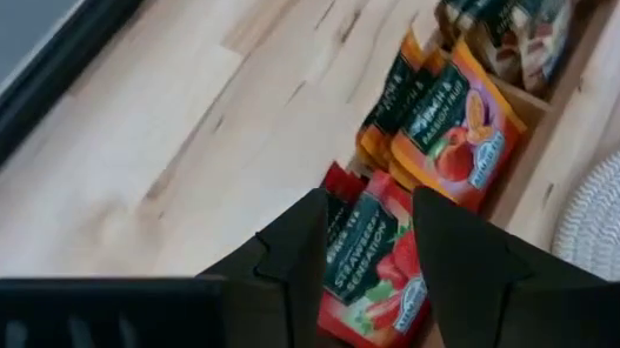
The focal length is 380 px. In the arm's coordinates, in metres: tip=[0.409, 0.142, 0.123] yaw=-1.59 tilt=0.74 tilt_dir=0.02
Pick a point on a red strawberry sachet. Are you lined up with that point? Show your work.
Red strawberry sachet: at (364, 276)
Going straight down, the gripper lands at: (366, 235)
Error right in the picture ~ -0.001 m
Error up in the picture ~ -0.016 m
Picture right, in the arm's axes = (cos(yaw), sin(yaw)) = (cos(-1.59), sin(-1.59)) = (-0.019, -1.000)
Picture up, in the arm's axes = (-sin(yaw), cos(yaw)) = (1.000, -0.019)
Move = error right * picture right + error up * picture up = -0.001 * (-0.019, -1.000) + (-0.016) * (1.000, -0.019) = (-0.016, 0.001) m
Goal = tip + move = (0.409, 0.142) + (-0.016, 0.001) = (0.393, 0.143) m
Distance to move = sqrt((-0.016)**2 + 0.001**2) = 0.016 m
Lined up (within 0.02 m)? 0.016 < 0.02, so yes
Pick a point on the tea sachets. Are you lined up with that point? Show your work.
Tea sachets: at (453, 136)
Going straight down, the gripper lands at: (366, 235)
Error right in the picture ~ 0.043 m
Error up in the picture ~ 0.046 m
Picture right, in the arm's axes = (cos(yaw), sin(yaw)) = (cos(-1.59), sin(-1.59)) = (-0.019, -1.000)
Picture up, in the arm's axes = (-sin(yaw), cos(yaw)) = (1.000, -0.019)
Move = error right * picture right + error up * picture up = 0.043 * (-0.019, -1.000) + 0.046 * (1.000, -0.019) = (0.045, -0.044) m
Goal = tip + move = (0.409, 0.142) + (0.045, -0.044) = (0.454, 0.098) m
Distance to move = sqrt(0.045**2 + (-0.044)**2) = 0.063 m
Lined up (within 0.02 m)? 0.063 >= 0.02, so no
